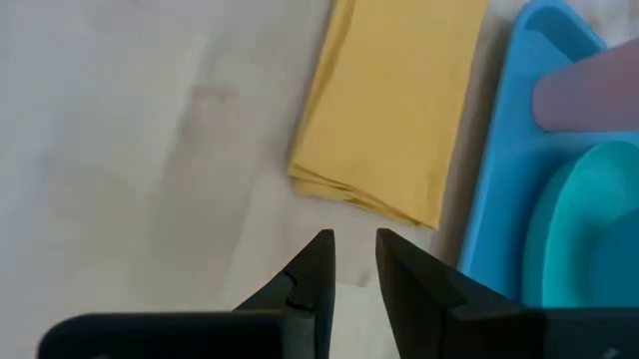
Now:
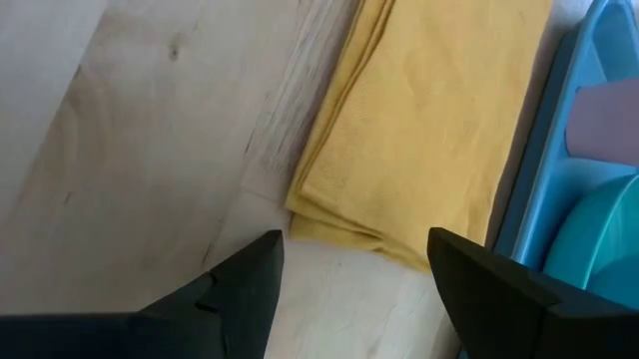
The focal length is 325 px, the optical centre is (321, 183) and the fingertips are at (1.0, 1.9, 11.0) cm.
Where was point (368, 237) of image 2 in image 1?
[342, 189]
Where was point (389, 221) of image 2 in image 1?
[356, 178]
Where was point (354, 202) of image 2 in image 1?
[329, 166]
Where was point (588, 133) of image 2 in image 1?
[551, 111]
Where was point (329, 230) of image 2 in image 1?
[314, 185]
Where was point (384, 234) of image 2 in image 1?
[354, 187]
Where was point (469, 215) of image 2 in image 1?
[428, 181]
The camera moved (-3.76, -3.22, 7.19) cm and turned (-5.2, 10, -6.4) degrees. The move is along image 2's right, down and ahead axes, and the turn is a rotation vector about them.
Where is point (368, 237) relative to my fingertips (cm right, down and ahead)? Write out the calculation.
In image 1: (342, 189)
Lens distortion: small
Without the rotation = (342, 189) rotated by (5.2, -10, 6.4) degrees = (286, 159)
Parallax in x = 286 - 368 = -82 px
Pixels from centre = 286 - 321 = -35 px
Depth = (focal length * move right - pixels from centre * move ahead) / parallax = (325 * (-3.76) - (-35) * 7.19) / (-82) = (-1222 - (-251.65)) / (-82) = -970.35 / (-82) = 11.8 cm
Right of the camera = (x - centre x) * depth / focal length = (368 - 321) * 11.8 / 325 = 1.7 cm
Down from the camera = (y - centre y) * depth / focal length = (237 - 183) * 11.8 / 325 = 2.0 cm
Offset = (right, down, depth) - fingertips = (1.7, 2.0, 11.8) - (1.0, 1.9, 11.0) = (0.7, 0.1, 0.8) cm
Between the fingers? maybe
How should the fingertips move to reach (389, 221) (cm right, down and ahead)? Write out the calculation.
In image 1: (356, 178)
Lens distortion: small
Without the rotation = (356, 178) rotated by (5.2, -10, 6.4) degrees = (301, 149)
Parallax in x = 301 - 389 = -88 px
Pixels from centre = 301 - 321 = -20 px
Depth = (focal length * move right - pixels from centre * move ahead) / parallax = (325 * (-3.76) - (-20) * 7.19) / (-88) = (-1222 - (-143.8)) / (-88) = -1078.2 / (-88) = 12.3 cm
Right of the camera = (x - centre x) * depth / focal length = (389 - 321) * 12.3 / 325 = 2.6 cm
Down from the camera = (y - centre y) * depth / focal length = (221 - 183) * 12.3 / 325 = 1.4 cm
Offset = (right, down, depth) - fingertips = (2.6, 1.4, 12.3) - (1.0, 1.9, 11.0) = (1.6, -0.5, 1.3) cm
Between the fingers? maybe
